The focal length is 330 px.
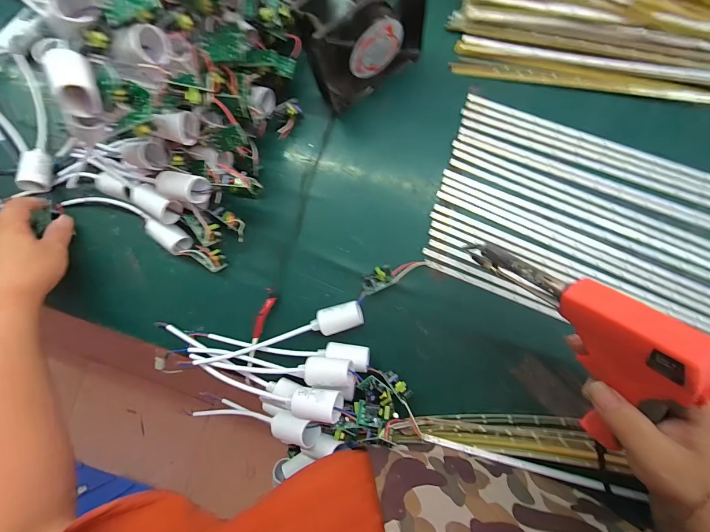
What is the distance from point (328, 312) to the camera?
13.74 inches

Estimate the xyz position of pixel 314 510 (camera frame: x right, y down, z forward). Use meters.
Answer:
(-0.031, 0.185, 0.253)

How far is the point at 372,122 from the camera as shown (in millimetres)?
401

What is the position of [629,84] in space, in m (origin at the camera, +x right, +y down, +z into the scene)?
(0.291, -0.192, 0.355)

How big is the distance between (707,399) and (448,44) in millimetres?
398

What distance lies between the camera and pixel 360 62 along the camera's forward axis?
331 mm

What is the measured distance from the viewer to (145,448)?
4.010ft

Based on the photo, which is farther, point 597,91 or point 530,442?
point 597,91

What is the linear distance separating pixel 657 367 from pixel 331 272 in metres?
0.278

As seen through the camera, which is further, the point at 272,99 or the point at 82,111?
the point at 272,99

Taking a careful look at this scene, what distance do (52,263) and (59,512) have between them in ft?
0.788

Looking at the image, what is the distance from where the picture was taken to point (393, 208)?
1.217 ft

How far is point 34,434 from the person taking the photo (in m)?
0.305

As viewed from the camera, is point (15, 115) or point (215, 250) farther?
point (15, 115)

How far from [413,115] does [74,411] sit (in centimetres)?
150.1

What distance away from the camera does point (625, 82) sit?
35.5 centimetres

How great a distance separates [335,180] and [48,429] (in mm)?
374

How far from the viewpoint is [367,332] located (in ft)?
1.205

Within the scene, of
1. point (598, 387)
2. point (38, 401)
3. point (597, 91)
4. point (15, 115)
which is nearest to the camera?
point (598, 387)

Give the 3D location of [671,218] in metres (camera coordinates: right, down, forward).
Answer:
(0.321, -0.048, 0.340)

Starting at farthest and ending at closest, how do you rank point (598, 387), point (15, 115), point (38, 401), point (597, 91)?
point (15, 115) > point (597, 91) > point (38, 401) > point (598, 387)

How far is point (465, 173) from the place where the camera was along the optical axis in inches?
14.55

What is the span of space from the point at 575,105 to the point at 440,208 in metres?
0.195
